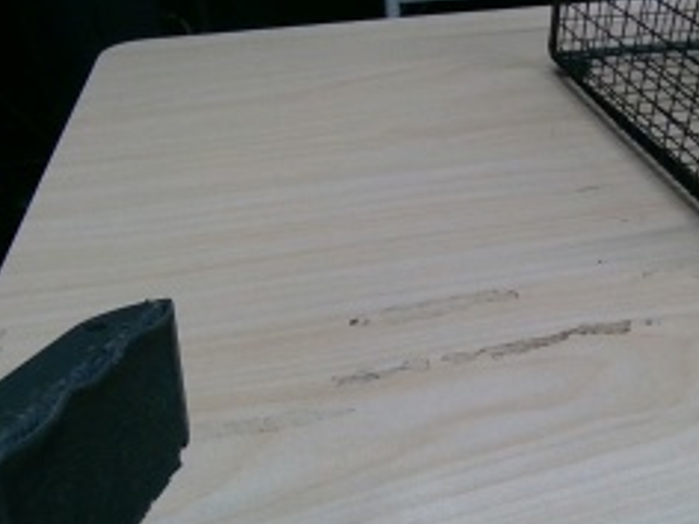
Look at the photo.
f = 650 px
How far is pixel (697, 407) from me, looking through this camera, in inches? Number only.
6.5

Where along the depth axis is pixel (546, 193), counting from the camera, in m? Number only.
0.260

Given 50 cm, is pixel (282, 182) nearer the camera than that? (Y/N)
Y

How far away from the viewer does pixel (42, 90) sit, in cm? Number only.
135.0

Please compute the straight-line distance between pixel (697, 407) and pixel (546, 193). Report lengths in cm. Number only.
11.8

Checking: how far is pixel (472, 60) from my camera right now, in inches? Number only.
15.2

